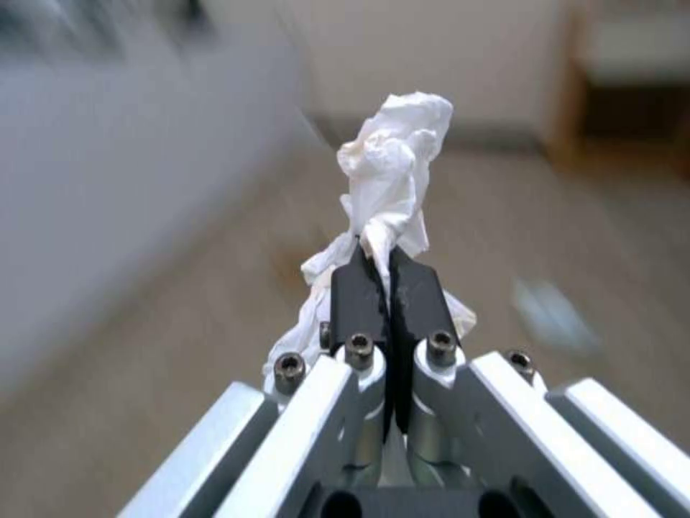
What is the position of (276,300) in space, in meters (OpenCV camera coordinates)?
(-0.108, 0.050, 0.542)

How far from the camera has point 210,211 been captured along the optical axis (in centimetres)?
69.5

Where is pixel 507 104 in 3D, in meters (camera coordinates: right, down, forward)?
(0.558, -0.397, 1.207)

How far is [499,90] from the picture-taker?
1208mm

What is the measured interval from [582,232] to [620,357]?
0.815 feet

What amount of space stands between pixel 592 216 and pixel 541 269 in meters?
0.213

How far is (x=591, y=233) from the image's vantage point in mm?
677

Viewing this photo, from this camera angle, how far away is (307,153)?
85.7 cm

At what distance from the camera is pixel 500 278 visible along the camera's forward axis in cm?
58.9

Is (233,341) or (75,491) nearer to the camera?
(75,491)

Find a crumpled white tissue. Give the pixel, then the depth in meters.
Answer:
(392,173), 0.135 meters

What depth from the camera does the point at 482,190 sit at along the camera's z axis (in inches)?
30.38

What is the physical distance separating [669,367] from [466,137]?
59.8cm

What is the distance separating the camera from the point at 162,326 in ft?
1.645

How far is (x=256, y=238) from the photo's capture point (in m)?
0.637

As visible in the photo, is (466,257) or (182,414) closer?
(182,414)

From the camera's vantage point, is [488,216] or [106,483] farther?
[488,216]

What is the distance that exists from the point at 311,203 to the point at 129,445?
439 mm
